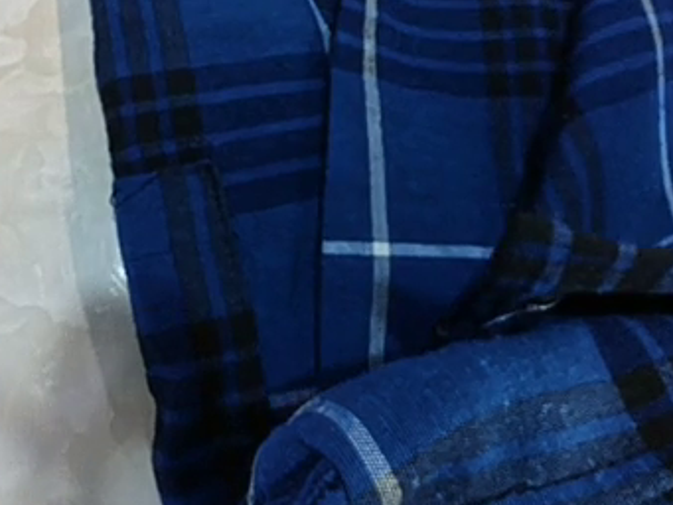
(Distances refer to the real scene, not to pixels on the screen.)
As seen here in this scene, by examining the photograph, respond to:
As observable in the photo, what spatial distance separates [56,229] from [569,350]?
12.6 cm

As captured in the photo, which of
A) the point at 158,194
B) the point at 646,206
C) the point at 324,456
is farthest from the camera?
the point at 646,206

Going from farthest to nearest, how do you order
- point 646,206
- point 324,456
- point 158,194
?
point 646,206 → point 158,194 → point 324,456

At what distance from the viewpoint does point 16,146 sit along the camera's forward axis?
0.15 meters

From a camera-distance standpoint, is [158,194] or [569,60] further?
[569,60]

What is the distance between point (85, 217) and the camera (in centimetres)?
15.9

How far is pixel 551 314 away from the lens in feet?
0.51

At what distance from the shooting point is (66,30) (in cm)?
16.1

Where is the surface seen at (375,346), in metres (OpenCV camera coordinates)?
(0.009, 0.022, 0.154)

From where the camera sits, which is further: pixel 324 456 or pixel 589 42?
pixel 589 42

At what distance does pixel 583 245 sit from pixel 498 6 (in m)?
0.08

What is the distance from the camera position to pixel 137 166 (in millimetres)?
149

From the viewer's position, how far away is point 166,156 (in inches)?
5.90

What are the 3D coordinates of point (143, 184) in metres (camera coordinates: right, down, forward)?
(-0.044, -0.015, 0.148)

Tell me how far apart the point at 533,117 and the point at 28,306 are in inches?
5.49

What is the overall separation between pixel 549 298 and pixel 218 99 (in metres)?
0.09

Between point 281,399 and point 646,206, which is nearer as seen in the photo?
point 281,399

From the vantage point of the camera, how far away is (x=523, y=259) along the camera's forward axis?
0.14 meters

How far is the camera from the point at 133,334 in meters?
0.16

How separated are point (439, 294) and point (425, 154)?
34 millimetres

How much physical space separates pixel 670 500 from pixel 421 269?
9.1cm

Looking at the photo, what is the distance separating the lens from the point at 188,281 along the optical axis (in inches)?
5.80

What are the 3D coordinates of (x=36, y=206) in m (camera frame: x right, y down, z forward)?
(-0.075, -0.011, 0.155)
